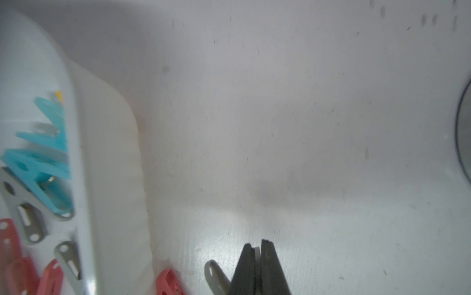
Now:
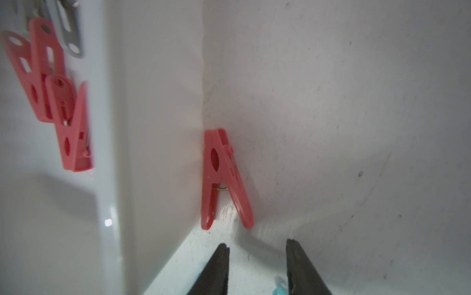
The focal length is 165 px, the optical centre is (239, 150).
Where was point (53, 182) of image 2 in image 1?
out of view
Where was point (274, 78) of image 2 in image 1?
[190, 230]
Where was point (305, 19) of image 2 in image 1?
[202, 196]
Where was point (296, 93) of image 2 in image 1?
[205, 237]
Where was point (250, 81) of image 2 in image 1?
[175, 234]
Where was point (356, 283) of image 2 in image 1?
out of view
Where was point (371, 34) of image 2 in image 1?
[239, 200]
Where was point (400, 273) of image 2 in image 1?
out of view
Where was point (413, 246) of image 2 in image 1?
out of view
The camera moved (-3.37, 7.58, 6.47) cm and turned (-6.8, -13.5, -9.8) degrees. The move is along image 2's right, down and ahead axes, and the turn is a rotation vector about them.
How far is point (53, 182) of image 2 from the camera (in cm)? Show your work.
Same point in image 1: out of view, so can't triangulate
Depth by eye ≈ 12.0 cm
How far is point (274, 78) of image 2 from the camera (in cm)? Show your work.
Same point in image 1: (190, 230)
Lens distortion: small, but non-square pixels can throw off triangulation
Depth by eye ≈ 8.7 cm
